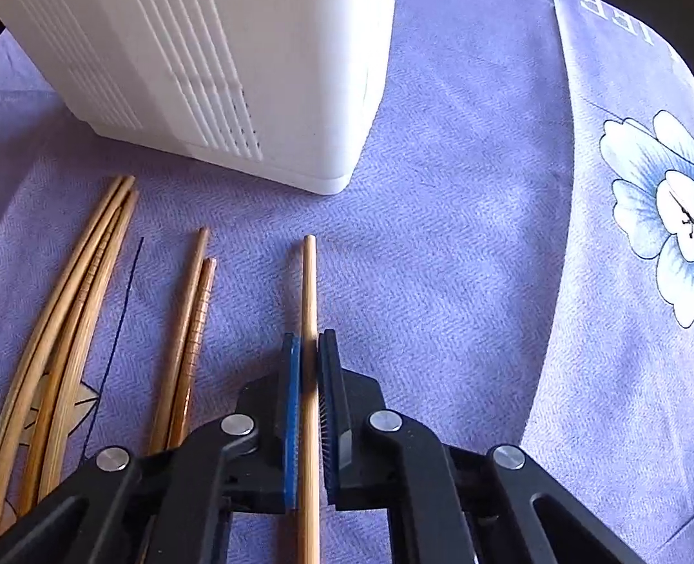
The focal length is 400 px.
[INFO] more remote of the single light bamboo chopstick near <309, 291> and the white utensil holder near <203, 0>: the single light bamboo chopstick
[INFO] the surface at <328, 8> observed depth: 2.6 inches
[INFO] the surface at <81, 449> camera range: 4.6 inches
